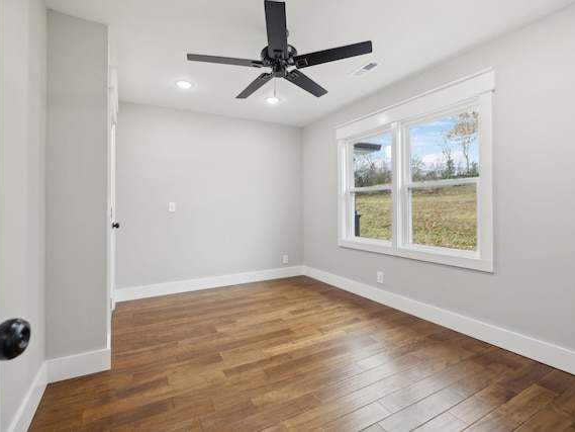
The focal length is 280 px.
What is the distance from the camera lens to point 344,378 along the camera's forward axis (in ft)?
6.16

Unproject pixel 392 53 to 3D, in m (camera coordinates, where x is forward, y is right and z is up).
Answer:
(2.49, 0.91, 1.42)

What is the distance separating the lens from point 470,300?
251 cm

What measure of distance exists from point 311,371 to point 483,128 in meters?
2.38

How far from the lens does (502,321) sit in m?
2.31

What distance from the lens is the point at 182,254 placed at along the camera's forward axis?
376cm

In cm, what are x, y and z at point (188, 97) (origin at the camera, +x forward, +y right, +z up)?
(335, -120, 142)

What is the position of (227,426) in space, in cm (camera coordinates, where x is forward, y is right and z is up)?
(146, -31, -109)

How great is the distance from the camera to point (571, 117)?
1979mm

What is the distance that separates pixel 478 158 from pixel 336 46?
1578 millimetres

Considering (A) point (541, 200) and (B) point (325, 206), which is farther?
(B) point (325, 206)

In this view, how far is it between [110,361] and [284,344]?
1301mm

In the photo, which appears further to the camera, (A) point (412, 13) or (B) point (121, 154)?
(B) point (121, 154)

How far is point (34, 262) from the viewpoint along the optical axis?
1.60 metres

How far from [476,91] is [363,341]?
2.33 metres

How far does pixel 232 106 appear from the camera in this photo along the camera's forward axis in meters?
3.67

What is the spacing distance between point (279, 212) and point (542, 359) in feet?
10.9

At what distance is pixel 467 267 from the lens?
252 cm

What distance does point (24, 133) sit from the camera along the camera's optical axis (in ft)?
4.72

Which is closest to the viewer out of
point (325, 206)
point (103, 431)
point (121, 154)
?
point (103, 431)

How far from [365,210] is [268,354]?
2.31 meters

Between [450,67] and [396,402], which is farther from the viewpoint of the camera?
[450,67]

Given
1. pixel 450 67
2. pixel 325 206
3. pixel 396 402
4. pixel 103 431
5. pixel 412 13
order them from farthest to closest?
pixel 325 206 → pixel 450 67 → pixel 412 13 → pixel 396 402 → pixel 103 431
